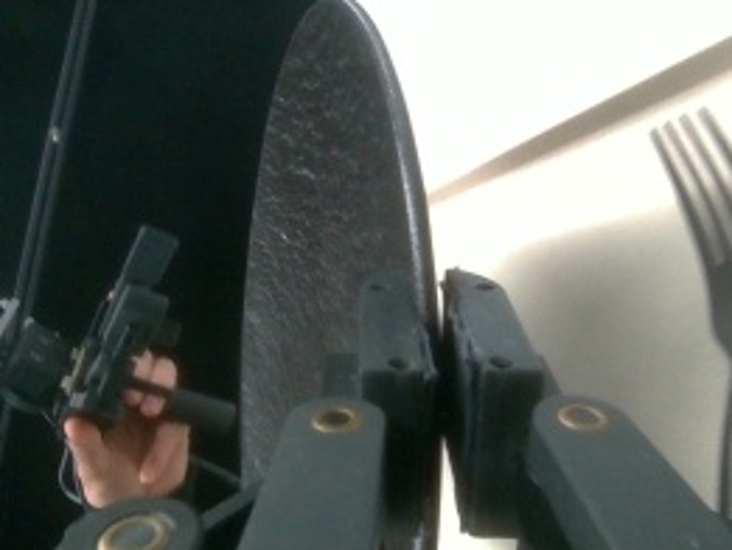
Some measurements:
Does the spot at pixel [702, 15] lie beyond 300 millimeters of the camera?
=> no
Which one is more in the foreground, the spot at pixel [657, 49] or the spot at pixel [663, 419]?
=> the spot at pixel [663, 419]
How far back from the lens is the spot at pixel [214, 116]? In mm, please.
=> ~1488 millimeters
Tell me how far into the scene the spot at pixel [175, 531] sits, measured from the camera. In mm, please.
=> ~57 millimeters
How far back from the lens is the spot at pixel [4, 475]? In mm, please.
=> ~1274 millimeters
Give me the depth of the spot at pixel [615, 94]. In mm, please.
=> ~213 millimeters
